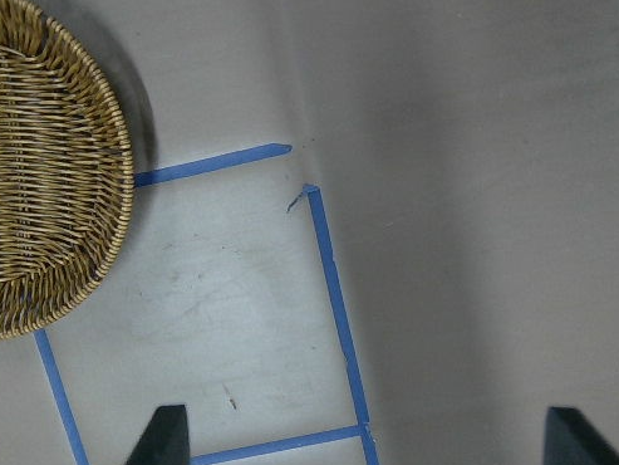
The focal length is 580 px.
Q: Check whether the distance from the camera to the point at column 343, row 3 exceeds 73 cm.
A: No.
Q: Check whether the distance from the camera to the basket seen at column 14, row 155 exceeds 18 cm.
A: Yes.
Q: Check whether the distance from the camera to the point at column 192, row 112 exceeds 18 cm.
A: Yes.
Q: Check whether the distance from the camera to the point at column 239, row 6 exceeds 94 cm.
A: No.
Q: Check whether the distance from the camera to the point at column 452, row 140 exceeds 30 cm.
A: Yes.
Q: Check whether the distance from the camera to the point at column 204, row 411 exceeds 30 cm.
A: Yes.
